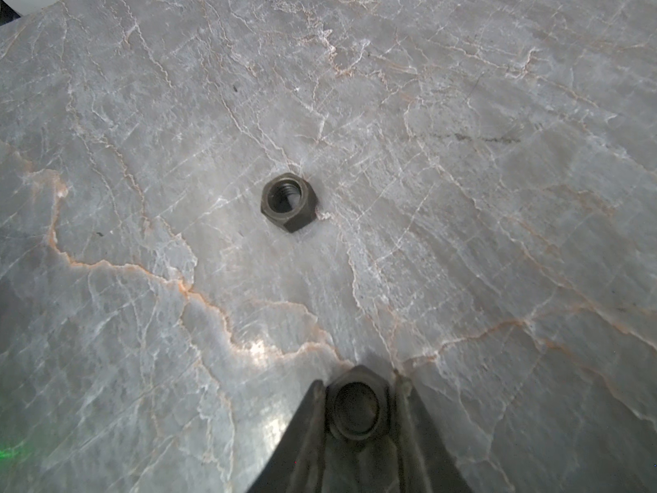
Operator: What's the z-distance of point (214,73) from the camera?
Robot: 16.9 centimetres.
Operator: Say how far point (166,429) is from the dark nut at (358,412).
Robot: 7.3 centimetres.
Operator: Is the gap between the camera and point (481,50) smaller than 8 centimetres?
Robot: No.
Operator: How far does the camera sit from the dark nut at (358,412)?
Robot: 9.9 centimetres.
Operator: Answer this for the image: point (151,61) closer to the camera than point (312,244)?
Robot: No.
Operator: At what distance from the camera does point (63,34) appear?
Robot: 21.4 centimetres.
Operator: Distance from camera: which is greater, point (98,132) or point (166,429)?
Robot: Point (98,132).
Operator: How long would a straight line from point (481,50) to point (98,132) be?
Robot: 21.7 centimetres.
